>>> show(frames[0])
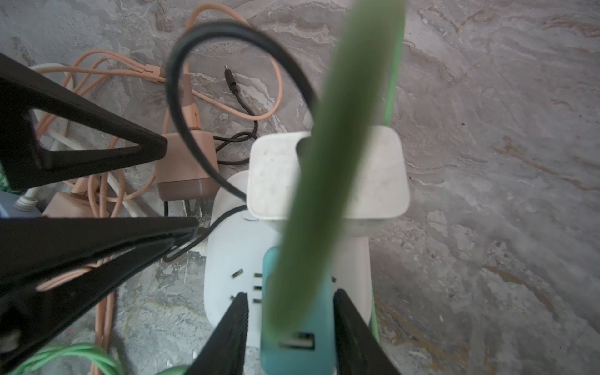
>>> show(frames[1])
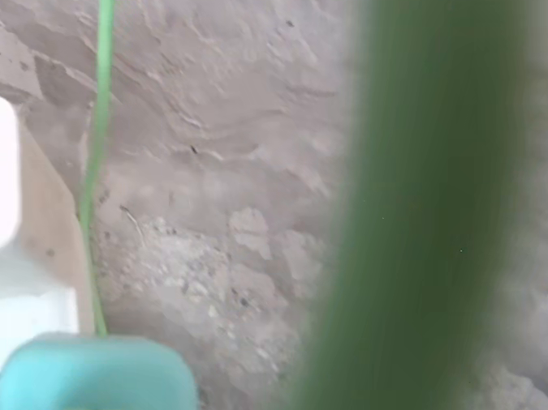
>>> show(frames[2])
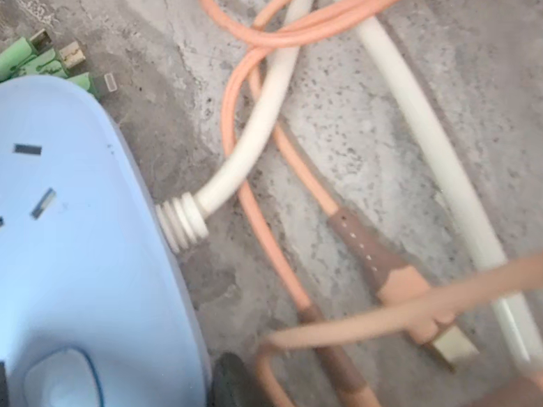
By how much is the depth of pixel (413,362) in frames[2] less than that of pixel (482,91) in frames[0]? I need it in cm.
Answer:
2.6 cm
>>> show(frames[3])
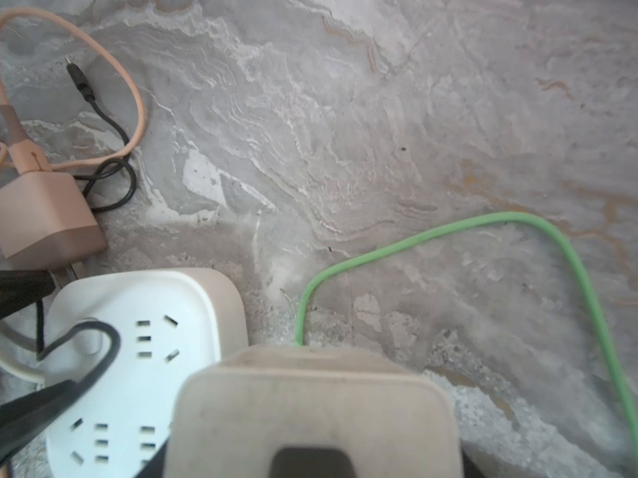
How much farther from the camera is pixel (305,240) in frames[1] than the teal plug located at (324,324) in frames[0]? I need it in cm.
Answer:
11.9 cm
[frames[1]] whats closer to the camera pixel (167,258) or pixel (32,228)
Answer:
pixel (32,228)
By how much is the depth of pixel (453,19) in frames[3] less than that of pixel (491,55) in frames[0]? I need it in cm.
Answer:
3.9 cm
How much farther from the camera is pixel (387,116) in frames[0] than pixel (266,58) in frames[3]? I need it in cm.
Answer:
2.6 cm
